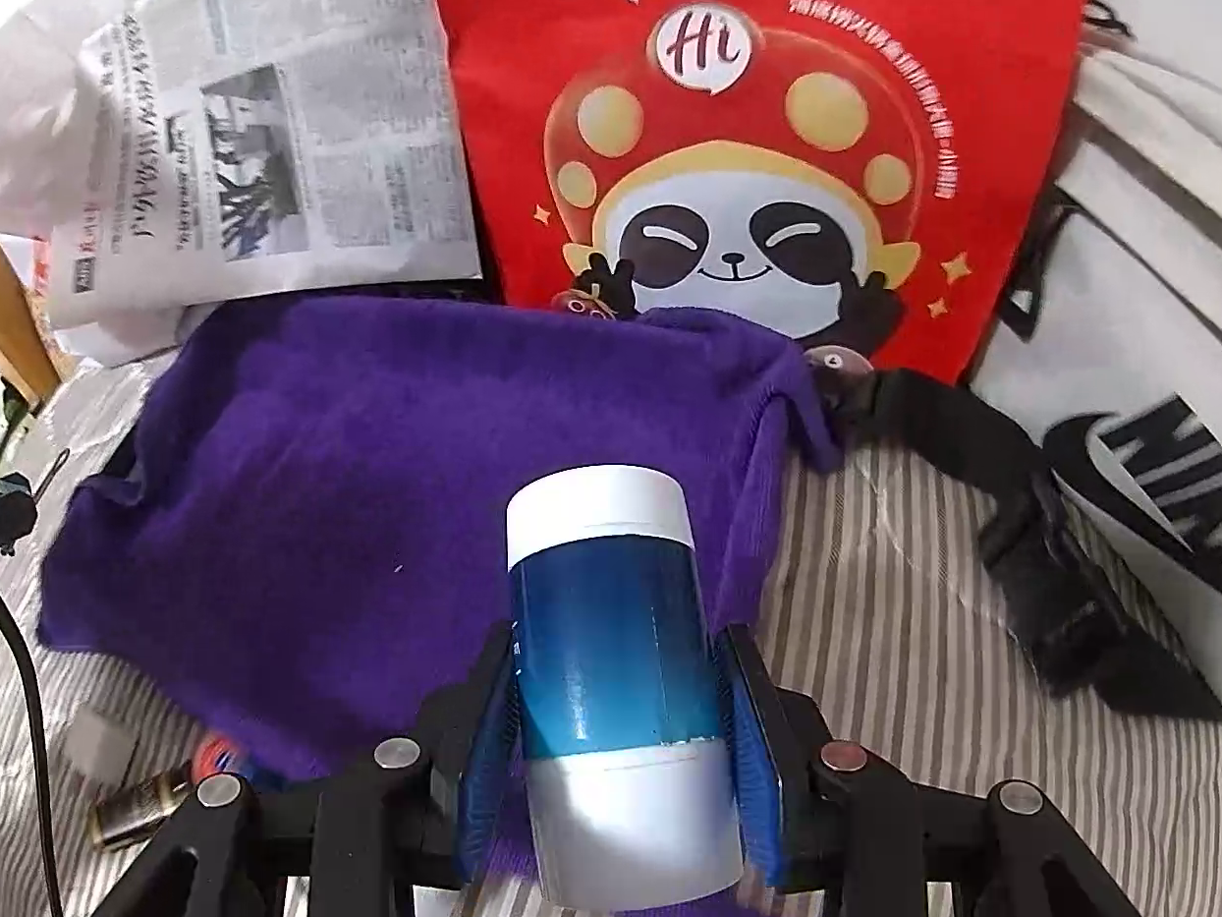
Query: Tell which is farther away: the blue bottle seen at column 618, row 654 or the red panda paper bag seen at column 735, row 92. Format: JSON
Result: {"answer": "red panda paper bag"}
